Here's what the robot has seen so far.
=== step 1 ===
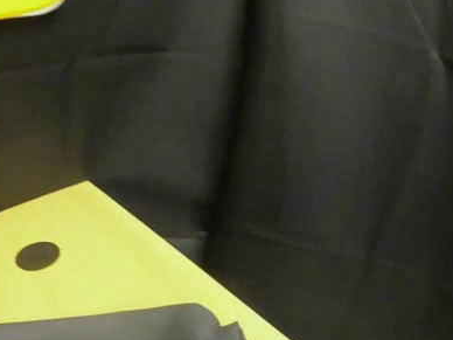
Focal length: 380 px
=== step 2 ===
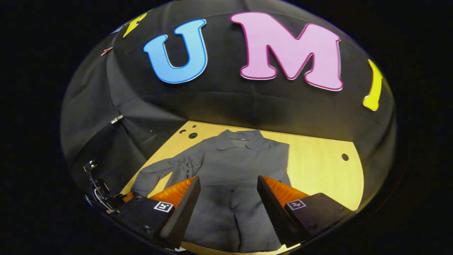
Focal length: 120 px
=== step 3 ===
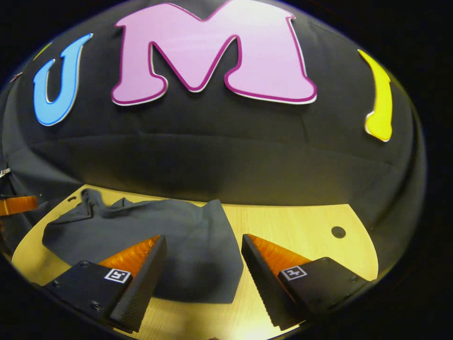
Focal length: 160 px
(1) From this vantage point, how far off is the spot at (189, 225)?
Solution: 340 mm
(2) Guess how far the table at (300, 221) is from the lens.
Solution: 384 mm
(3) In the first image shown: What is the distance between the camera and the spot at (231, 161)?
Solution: 646 mm
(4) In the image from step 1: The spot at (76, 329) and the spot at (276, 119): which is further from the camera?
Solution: the spot at (276, 119)
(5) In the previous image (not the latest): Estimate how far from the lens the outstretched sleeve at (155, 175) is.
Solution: 396 mm
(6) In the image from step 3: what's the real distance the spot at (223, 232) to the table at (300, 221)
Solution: 233 mm
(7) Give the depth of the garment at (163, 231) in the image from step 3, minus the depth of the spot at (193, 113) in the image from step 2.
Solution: -340 mm
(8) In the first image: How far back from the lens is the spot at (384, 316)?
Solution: 558 mm
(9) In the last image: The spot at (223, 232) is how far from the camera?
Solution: 324 mm
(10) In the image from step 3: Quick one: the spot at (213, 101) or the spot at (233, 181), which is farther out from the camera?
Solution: the spot at (233, 181)
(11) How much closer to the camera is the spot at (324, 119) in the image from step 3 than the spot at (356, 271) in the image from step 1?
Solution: 341 mm
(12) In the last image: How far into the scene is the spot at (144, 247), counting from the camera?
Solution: 101 mm
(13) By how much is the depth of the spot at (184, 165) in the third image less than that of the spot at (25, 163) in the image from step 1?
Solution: 105 mm
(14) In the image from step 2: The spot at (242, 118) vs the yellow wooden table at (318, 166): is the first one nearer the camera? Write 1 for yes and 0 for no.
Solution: 0
